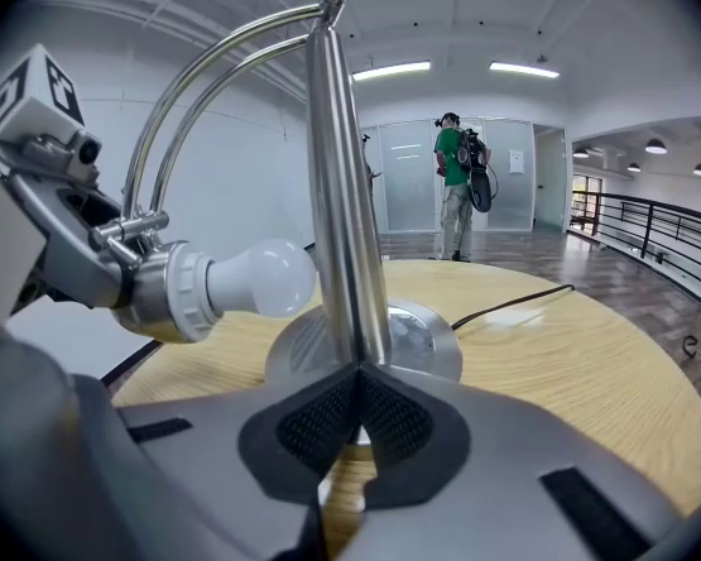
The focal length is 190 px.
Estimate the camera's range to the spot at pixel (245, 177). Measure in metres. 2.244 m
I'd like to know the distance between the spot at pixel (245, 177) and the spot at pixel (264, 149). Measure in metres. 0.661 m
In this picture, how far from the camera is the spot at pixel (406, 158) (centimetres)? 360.2 cm
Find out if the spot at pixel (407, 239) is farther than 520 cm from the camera no
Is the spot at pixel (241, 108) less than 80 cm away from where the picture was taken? no
